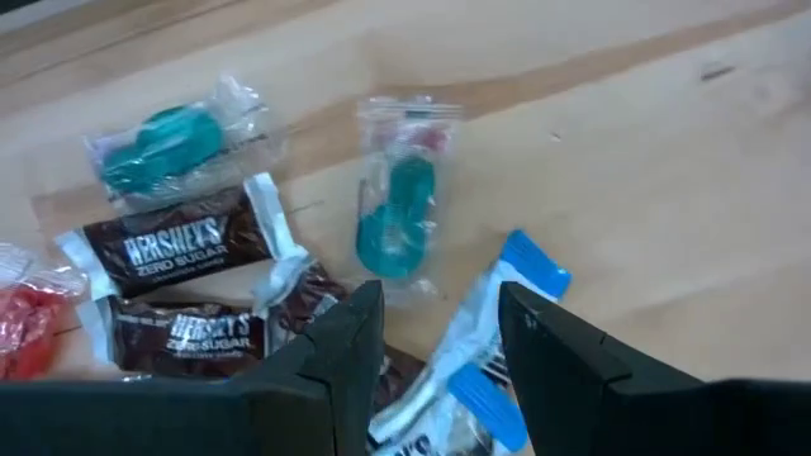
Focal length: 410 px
Query: Which direction and how far sideways to align the fingertips with the red sweet @ (32, 305) (millimeters)? Roughly is fine. Say it as you would aloud.
Result: Left one hundred fifty-five millimetres
Query: Advance the TCP 100 millimetres along its approach direction: would it remain short of the red sweet @ (32, 305)? True or false?
Result: False
Query: In the tool frame, where vertically is the red sweet @ (32, 305) compared with the gripper's line of pointing (millimeters)? Roughly is fine. Say it as you would aloud.
Result: Down twenty-five millimetres
